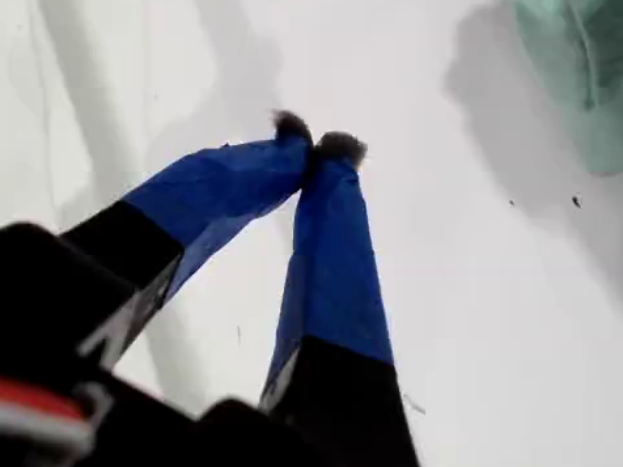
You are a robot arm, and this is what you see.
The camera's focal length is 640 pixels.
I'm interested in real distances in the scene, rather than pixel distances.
The Euclidean distance from the spot at pixel (549, 98) to the spot at pixel (87, 97) measures 33 centimetres.
From the viewpoint of this photo, the spot at pixel (449, 28) is 25 centimetres away.
The range from the camera to the spot at pixel (104, 132) is 45 centimetres.
The camera sees the spot at pixel (386, 4) at a depth of 26 centimetres.
From the lens, the spot at pixel (87, 97) is about 45 centimetres away.
When the spot at pixel (563, 415) and the spot at pixel (611, 173) are compared by distance to the camera, the closer is the spot at pixel (611, 173).
